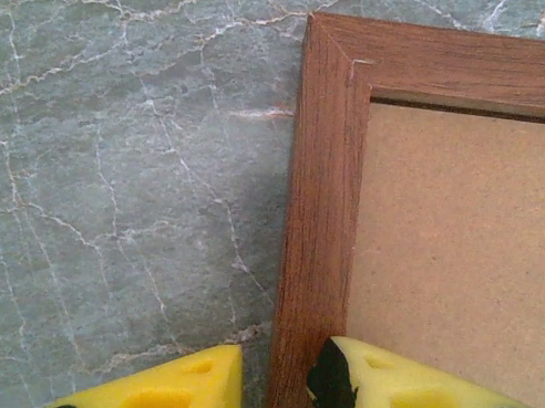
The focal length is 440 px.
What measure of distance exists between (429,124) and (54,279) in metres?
0.097

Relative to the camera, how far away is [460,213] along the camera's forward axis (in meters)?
0.102

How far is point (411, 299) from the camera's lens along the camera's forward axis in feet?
0.332

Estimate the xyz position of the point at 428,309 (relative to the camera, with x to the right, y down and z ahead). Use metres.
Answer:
(0.037, 0.025, 0.101)

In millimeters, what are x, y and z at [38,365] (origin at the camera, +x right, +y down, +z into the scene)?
(-56, 39, 104)

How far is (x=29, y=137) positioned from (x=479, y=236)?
111 millimetres

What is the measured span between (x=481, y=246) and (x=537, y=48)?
4.7 centimetres

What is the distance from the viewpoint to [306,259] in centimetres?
9.5

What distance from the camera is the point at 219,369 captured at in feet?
0.255

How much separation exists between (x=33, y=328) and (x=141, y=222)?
0.118 feet

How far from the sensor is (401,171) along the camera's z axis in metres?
0.101

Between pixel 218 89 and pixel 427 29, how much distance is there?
50 mm

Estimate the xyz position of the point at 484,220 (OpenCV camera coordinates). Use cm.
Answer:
(5.0, 0.4, 10.2)

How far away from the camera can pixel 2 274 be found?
105mm

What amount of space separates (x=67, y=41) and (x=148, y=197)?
4.3cm

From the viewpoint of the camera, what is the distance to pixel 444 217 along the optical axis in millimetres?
101

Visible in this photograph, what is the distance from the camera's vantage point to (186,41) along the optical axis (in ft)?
0.353

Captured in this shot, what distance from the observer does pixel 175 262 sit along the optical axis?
10.6 cm
